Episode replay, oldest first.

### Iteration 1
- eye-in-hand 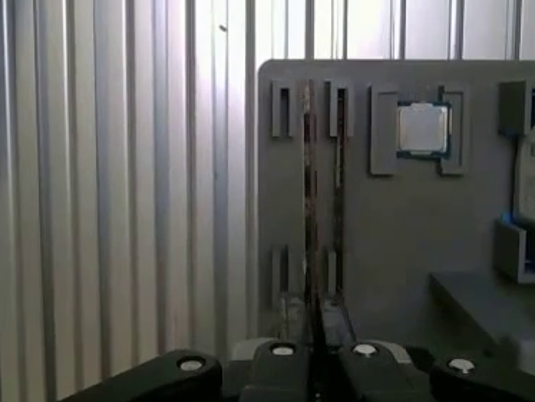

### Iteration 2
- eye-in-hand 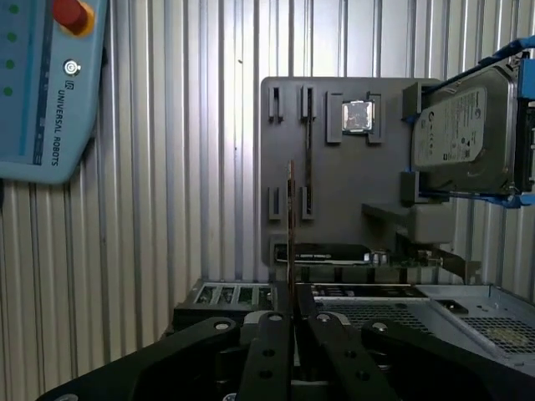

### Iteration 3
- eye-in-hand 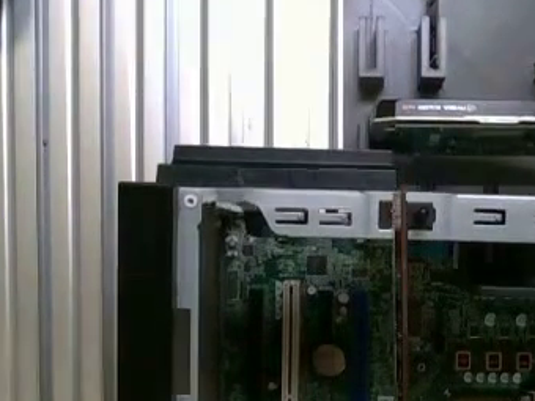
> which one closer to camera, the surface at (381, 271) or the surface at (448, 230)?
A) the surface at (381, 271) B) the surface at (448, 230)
B)
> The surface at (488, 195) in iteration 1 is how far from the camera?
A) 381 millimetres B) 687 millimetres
A)
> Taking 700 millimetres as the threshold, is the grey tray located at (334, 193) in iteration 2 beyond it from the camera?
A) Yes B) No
B)
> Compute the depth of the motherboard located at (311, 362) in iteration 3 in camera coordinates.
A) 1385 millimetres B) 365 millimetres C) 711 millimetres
B)
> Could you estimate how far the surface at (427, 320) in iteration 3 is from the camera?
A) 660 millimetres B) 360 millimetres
B)
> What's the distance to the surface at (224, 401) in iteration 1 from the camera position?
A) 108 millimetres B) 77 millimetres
A)
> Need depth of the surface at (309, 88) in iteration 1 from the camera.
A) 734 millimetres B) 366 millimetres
B)
